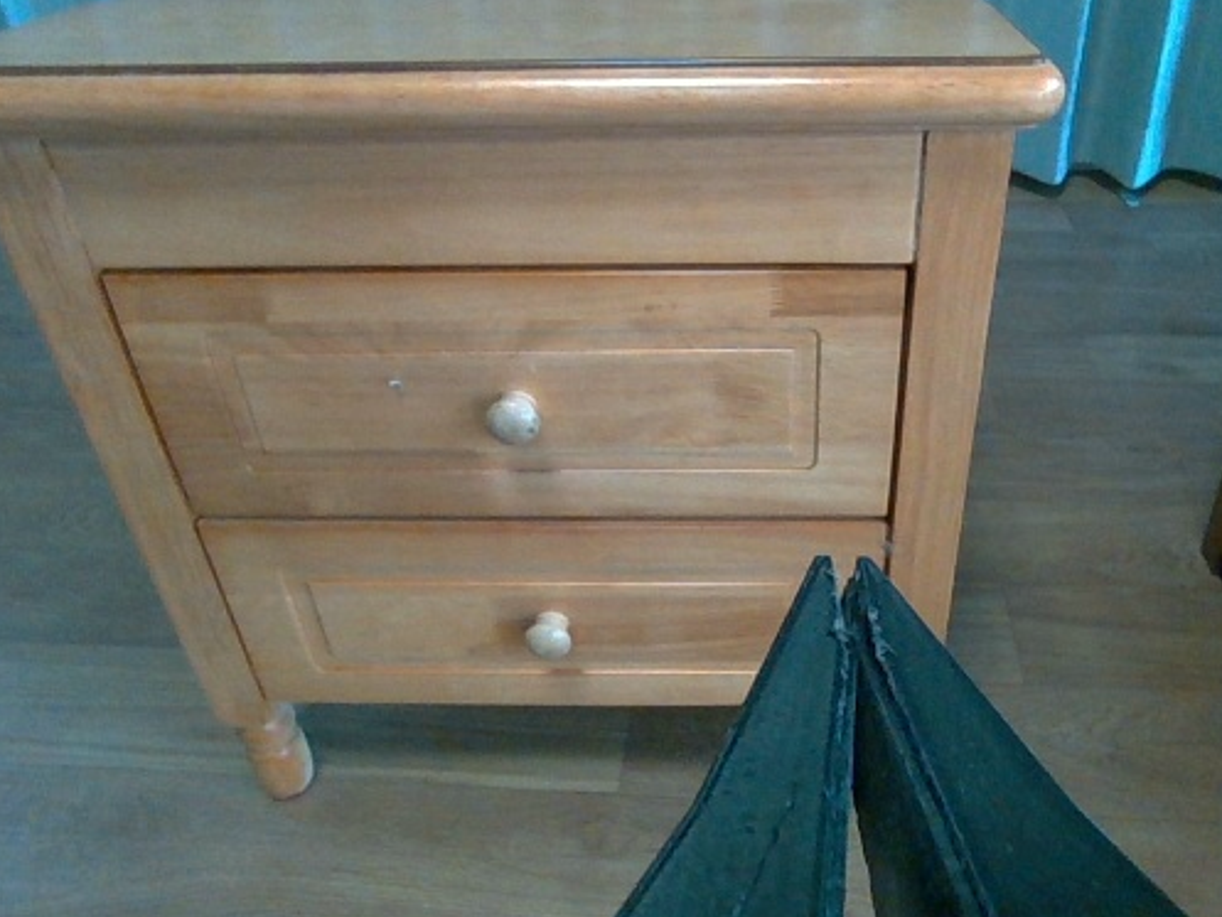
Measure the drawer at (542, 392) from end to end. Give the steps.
Physical size ≈ 36.8 cm
Edges: (146, 392), (896, 392)
Size in the image = 896 − 146 = 750 px
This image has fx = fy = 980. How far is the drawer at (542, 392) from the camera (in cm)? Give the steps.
Depth = focal length × physical size / size in the image = 980 × 36.8 / 750 = 48.1 cm
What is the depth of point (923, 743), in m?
0.07
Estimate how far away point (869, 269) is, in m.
0.43
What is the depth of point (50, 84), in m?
0.40
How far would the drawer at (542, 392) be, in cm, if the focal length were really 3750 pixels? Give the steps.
Depth = focal length × physical size / size in the image = 3750 × 36.8 / 750 = 184.0 cm
